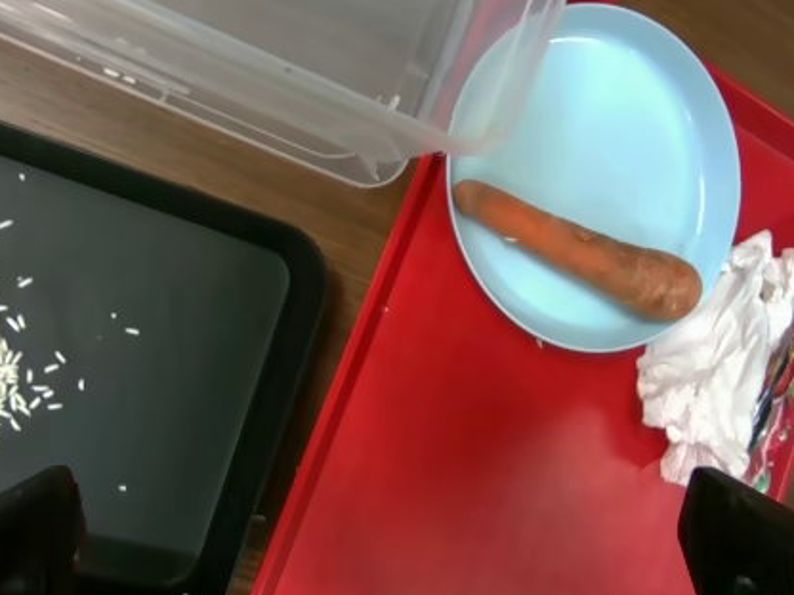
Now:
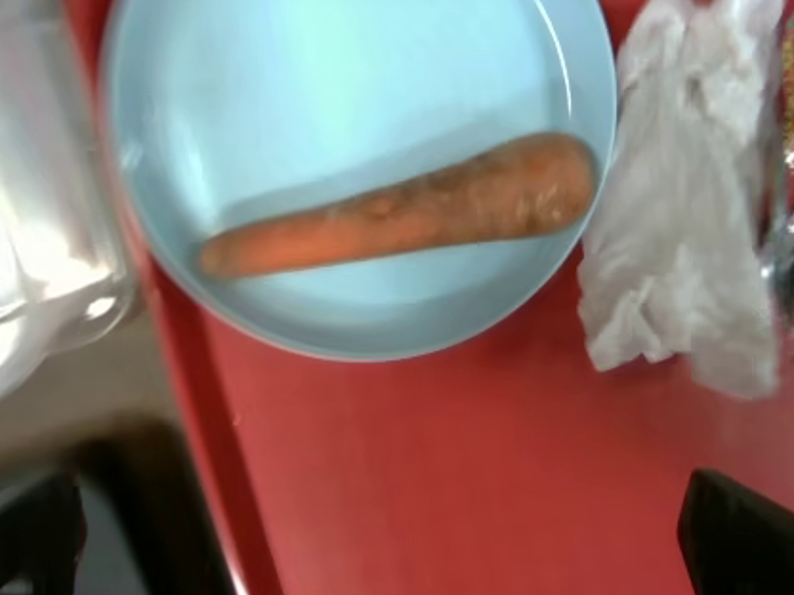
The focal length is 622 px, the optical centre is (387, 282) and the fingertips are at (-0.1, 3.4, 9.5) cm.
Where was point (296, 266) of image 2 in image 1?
[517, 236]
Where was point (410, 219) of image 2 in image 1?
[596, 252]
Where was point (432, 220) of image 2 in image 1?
[607, 261]
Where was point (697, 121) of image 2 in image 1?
[762, 308]
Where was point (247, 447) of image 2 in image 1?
[377, 333]
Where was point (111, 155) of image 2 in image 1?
[465, 78]
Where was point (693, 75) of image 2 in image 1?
[769, 283]
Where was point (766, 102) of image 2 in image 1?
[790, 326]
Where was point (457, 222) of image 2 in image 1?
[620, 272]
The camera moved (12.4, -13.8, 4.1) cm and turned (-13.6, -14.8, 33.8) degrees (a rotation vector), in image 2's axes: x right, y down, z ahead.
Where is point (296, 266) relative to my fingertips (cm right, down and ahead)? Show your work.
In image 1: (517, 236)
Lens distortion: small
With the camera's turn undone = (517, 236) rotated by (13.6, 14.8, -33.8) degrees = (600, -48)
Disparity in y = -48 - 266 = -314 px
Pixels from centre = -48 - 282 = -330 px
Depth = (focal length × move down - pixels from centre × move ahead) / disparity = (622 × (-13.8) - (-330) × 4.1) / (-314) = (-8583.6 - (-1353)) / (-314) = -7230.6 / (-314) = 23.0 cm
Right of the camera = (x - centre x) × depth / focal length = (296 - 387) × 23.0 / 622 = -3.4 cm
Down from the camera = (y - centre y) × depth / focal length = (266 - 282) × 23.0 / 622 = -0.6 cm
From the fingertips = (right, down, depth) - fingertips = (-3.4, -0.6, 23.0) - (-0.1, 3.4, 9.5) = (-3.3, -4.0, 13.5) cm
Is that point where the fingertips would close? no
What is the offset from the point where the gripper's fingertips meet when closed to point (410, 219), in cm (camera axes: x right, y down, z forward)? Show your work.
In image 1: (596, 252)
Lens distortion: small
With the camera's turn undone = (596, 252) rotated by (13.6, 14.8, -33.8) degrees = (696, -96)
Disparity in y = -96 - 219 = -315 px
Pixels from centre = -96 - 282 = -378 px
Depth = (focal length × move down - pixels from centre × move ahead) / disparity = (622 × (-13.8) - (-378) × 4.1) / (-315) = (-8583.6 - (-1549.8)) / (-315) = -7033.8 / (-315) = 22.3 cm
Right of the camera = (x - centre x) × depth / focal length = (410 - 387) × 22.3 / 622 = 0.8 cm
Down from the camera = (y - centre y) × depth / focal length = (219 - 282) × 22.3 / 622 = -2.3 cm
From the fingertips = (right, down, depth) - fingertips = (0.8, -2.3, 22.3) - (-0.1, 3.4, 9.5) = (0.9, -5.7, 12.8) cm
Is that point where the fingertips would close? no
